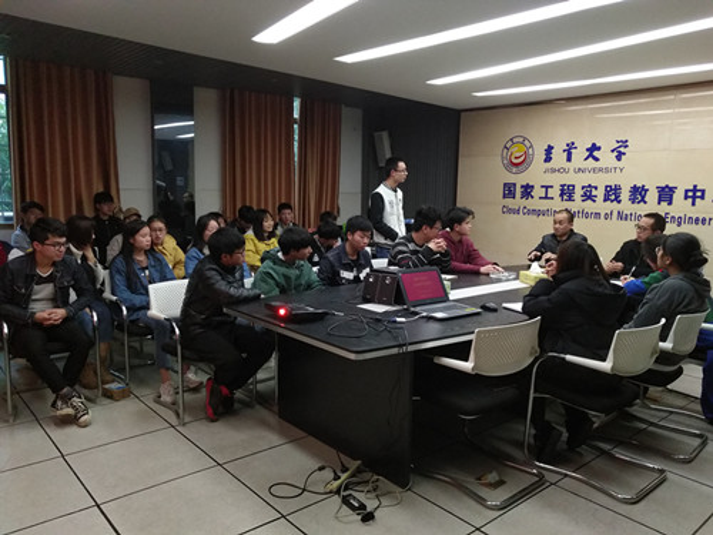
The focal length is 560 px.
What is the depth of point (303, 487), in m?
2.701
